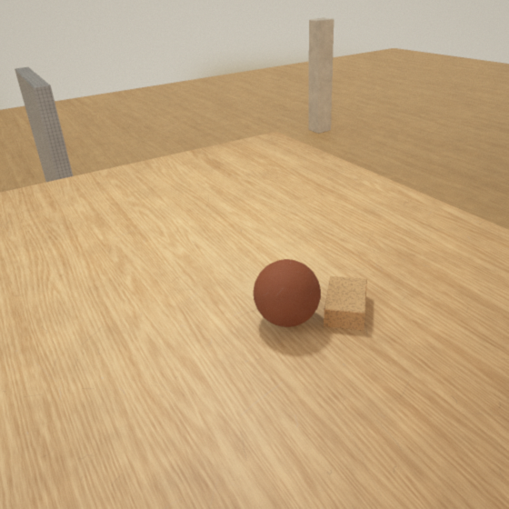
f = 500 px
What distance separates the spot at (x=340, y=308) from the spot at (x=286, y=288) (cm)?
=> 6.3
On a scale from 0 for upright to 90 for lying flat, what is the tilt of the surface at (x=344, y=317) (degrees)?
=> 0
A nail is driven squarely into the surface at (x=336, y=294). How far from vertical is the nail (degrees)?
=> 0
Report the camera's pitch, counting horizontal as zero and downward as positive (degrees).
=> 30
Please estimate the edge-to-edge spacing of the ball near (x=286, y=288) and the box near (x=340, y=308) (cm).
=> 0.6
